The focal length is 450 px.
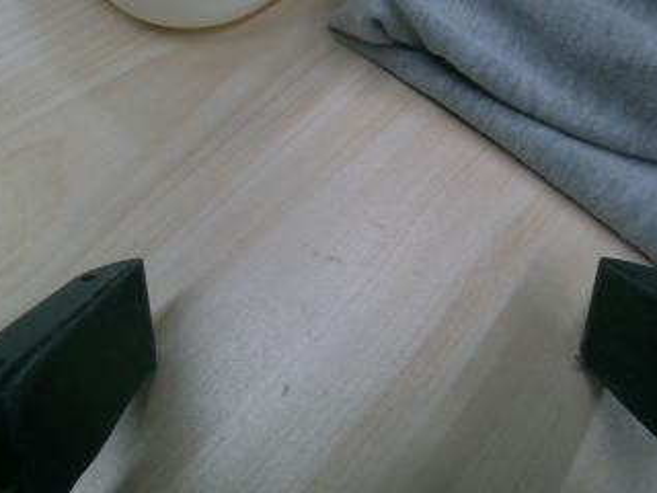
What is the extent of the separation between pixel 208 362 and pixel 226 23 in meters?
0.11

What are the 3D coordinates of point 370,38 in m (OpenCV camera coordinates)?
(0.012, -0.060, 0.128)

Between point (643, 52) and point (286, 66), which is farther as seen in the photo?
point (286, 66)

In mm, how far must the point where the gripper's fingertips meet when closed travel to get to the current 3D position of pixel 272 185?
33

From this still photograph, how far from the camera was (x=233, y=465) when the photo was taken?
8.8 cm

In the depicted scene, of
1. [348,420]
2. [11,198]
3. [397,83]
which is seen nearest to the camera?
[348,420]

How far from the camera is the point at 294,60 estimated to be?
13.8 cm

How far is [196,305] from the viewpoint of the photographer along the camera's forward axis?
10.2cm

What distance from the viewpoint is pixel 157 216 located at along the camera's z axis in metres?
0.11

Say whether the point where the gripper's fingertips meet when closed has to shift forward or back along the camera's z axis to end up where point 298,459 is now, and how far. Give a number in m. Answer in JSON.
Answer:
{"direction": "back", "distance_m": 0.025}

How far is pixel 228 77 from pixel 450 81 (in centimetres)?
6.5

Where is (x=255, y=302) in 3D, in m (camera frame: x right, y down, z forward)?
(-0.017, 0.013, 0.103)

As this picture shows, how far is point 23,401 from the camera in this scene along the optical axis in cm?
5.2

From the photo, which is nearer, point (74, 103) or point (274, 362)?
point (274, 362)

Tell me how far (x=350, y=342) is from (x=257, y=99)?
76 millimetres

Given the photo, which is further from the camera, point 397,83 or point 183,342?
point 397,83

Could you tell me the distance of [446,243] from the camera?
111 mm

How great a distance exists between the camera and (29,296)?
10.3cm

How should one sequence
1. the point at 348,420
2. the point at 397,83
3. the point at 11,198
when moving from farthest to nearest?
the point at 397,83
the point at 11,198
the point at 348,420

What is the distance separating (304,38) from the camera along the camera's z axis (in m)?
0.14

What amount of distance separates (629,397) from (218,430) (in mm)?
76

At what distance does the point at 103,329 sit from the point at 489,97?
0.350 feet

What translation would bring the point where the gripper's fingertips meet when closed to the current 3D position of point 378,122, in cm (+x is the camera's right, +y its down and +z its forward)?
(0.6, -4.3, 1.4)

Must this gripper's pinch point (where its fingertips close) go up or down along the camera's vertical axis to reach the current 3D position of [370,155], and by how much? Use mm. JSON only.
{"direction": "up", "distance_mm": 33}

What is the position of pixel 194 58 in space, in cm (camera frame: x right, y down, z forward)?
(-4.2, -5.9, 13.8)

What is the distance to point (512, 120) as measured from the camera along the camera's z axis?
0.12m

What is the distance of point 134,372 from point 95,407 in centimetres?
1.1
